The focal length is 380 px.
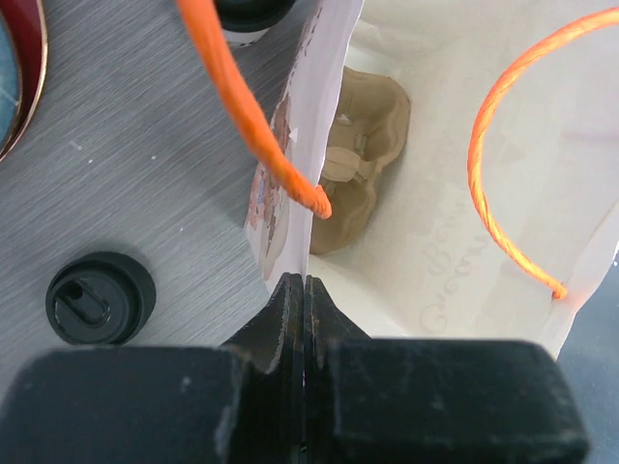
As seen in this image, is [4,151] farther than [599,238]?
Yes

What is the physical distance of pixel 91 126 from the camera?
0.342 metres

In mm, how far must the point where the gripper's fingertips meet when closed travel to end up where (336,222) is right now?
217

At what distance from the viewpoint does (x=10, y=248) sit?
0.349 metres

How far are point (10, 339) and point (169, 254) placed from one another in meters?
0.173

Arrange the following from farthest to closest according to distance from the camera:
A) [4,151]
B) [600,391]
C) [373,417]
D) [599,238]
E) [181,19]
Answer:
1. [600,391]
2. [181,19]
3. [4,151]
4. [599,238]
5. [373,417]

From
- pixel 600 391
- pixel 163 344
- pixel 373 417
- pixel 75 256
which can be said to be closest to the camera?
pixel 373 417

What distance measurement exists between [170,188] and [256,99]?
0.120 metres

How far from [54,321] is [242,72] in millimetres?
282

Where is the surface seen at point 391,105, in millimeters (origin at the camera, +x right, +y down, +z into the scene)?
(71, -112, 331)

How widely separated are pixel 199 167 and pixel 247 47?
0.397 ft

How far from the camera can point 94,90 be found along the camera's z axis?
336mm

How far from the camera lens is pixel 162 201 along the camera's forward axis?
368 millimetres

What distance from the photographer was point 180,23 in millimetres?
339

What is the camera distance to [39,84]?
11.91 inches

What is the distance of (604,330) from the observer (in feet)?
1.695

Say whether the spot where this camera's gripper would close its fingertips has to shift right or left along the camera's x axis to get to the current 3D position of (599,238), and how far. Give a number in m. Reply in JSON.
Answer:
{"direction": "right", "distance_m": 0.149}

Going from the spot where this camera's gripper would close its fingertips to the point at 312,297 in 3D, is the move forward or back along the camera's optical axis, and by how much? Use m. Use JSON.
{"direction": "back", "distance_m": 0.036}

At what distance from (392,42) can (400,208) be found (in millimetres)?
145

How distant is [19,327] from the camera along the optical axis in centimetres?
36.5

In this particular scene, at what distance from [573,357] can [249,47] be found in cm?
56.4

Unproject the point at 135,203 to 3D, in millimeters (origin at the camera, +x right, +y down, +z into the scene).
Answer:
(-168, -29, 363)

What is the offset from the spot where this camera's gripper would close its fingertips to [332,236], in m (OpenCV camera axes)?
(0.024, -0.016, 0.218)

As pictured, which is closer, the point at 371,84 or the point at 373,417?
the point at 373,417

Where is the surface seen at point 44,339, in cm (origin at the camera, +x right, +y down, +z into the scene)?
(-26.3, 10.5, 37.3)

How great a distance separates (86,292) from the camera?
333 millimetres

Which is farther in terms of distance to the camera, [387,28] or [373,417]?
[387,28]
